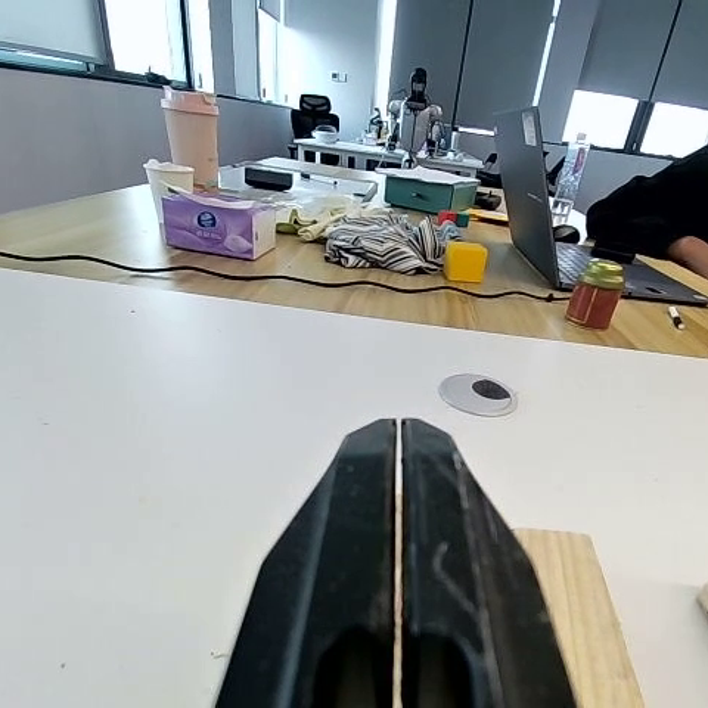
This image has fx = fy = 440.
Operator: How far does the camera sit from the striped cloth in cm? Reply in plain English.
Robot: The striped cloth sits about 62.9 cm away.
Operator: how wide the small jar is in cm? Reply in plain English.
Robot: Looks like 4.8 cm.
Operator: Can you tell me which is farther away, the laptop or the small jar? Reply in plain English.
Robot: That's the laptop.
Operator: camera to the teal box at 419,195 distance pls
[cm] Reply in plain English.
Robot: Maybe 109.4 cm.
